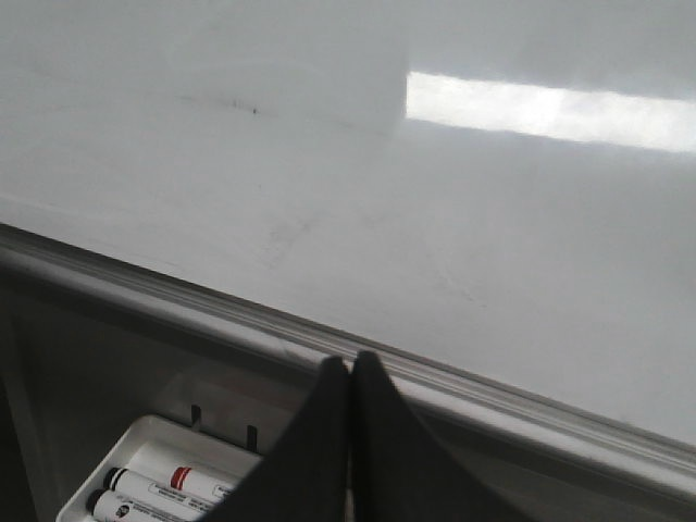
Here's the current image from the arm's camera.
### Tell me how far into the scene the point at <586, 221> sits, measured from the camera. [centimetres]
23.0 cm

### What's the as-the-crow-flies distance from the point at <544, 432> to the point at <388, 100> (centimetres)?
16.0 cm

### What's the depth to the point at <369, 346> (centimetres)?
23.3 cm

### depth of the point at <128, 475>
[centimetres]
32.8 cm

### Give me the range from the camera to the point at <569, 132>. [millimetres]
240 mm

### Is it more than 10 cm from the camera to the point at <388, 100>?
Yes

